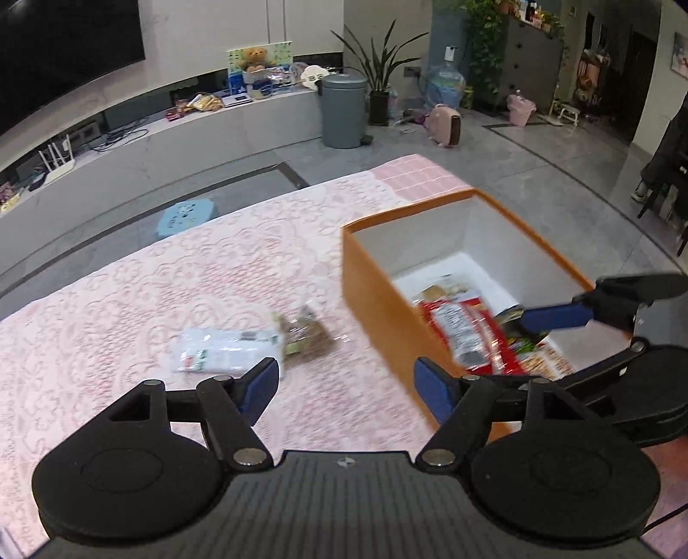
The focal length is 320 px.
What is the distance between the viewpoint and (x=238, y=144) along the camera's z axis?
148.9 centimetres

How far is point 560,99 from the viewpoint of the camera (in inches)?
106.27

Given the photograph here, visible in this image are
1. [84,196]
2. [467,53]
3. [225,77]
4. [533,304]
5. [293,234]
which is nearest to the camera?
[533,304]

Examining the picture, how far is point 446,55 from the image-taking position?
178.1cm

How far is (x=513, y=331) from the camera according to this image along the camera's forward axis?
1.158ft

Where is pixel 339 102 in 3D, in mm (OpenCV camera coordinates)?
(-38, -933, 1421)

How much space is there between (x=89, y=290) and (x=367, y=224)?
0.480 m

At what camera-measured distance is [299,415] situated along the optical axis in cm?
31.1

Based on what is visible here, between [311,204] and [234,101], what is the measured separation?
1293mm

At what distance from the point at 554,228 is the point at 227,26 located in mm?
1910

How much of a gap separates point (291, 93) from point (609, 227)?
1.820m

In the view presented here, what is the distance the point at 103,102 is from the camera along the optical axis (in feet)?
3.548

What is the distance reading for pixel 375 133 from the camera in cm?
176.9

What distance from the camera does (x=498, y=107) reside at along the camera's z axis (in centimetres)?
219.9

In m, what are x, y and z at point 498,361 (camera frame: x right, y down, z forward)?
(0.148, 0.072, 0.284)

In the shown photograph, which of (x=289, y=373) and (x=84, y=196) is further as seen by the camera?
(x=84, y=196)

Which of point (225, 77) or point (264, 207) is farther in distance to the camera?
point (225, 77)
